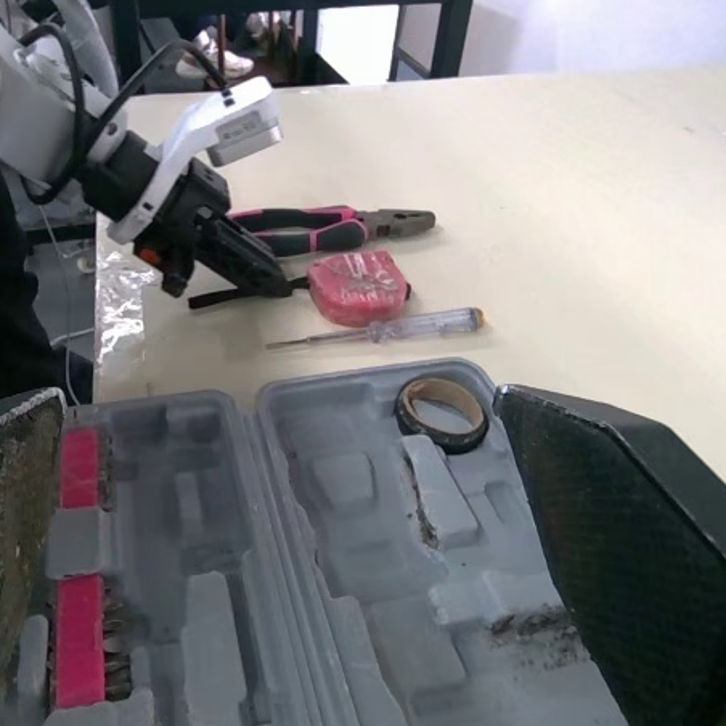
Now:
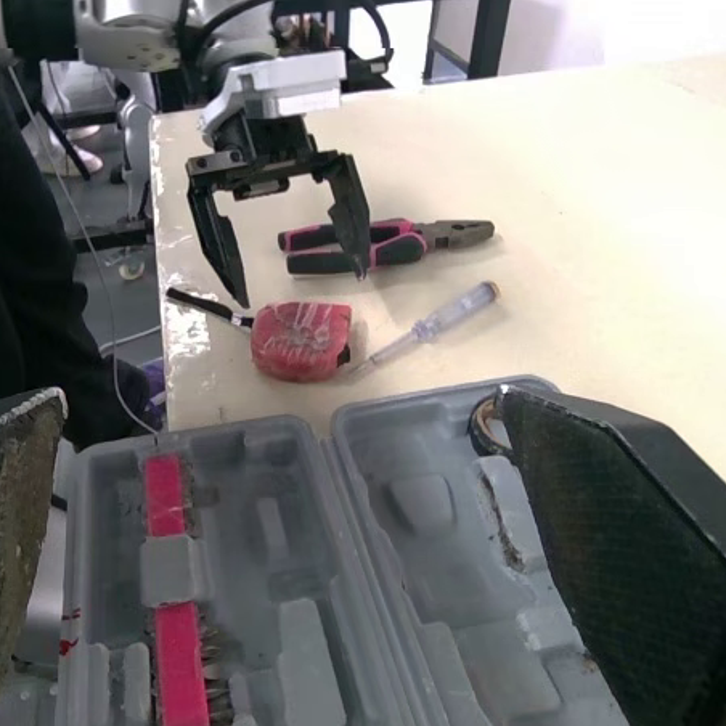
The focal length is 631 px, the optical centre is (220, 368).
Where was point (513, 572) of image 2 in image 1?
[428, 549]
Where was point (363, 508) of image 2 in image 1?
[282, 483]
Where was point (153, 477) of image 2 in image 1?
[69, 450]
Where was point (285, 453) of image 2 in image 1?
[208, 429]
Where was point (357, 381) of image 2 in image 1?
[286, 359]
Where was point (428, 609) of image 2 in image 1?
[341, 584]
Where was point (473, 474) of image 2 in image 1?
[396, 453]
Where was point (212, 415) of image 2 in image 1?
[139, 390]
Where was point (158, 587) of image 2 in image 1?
[63, 558]
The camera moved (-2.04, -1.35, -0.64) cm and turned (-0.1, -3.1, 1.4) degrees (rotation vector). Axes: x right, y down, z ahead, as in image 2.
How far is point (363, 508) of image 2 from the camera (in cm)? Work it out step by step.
Match in image 1: (282, 483)
Lens distortion: small
With the camera's turn undone = (282, 483) rotated by (0.1, 3.1, -1.4) degrees = (319, 481)
Shift in x = 319 - 363 = -44 px
Pixels from centre = 319 - 220 = 99 px
Depth = (focal length * move right - pixels from centre * move ahead) / shift = (631 * (-2.04) - 99 * (-0.64)) / (-44) = (-1287.24 - (-63.36)) / (-44) = -1223.88 / (-44) = 27.8 cm
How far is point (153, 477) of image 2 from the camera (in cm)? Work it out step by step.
Match in image 1: (69, 450)
Lens distortion: small
With the camera's turn undone = (69, 450) rotated by (0.1, 3.1, -1.4) degrees = (107, 451)
Shift in x = 107 - 153 = -46 px
Pixels from centre = 107 - 220 = -113 px
Depth = (focal length * move right - pixels from centre * move ahead) / shift = (631 * (-2.04) - (-113) * (-0.64)) / (-46) = (-1287.24 - 72.32) / (-46) = -1359.56 / (-46) = 29.6 cm
